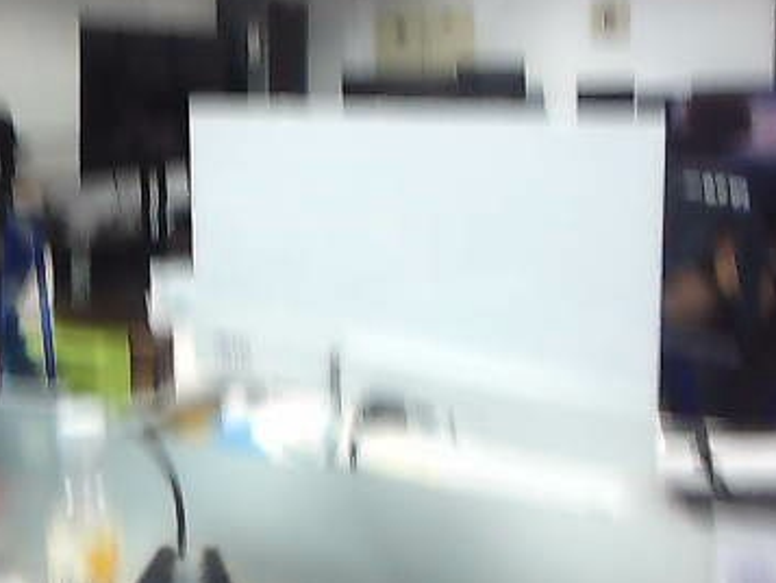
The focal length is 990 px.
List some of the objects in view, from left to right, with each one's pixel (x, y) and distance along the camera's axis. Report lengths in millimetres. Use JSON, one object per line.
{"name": "green crate", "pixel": [94, 360], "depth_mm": 1178}
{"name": "black monitor", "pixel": [138, 88], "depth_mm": 4947}
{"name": "black monitor", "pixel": [477, 85], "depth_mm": 4867}
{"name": "white board", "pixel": [520, 246], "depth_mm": 887}

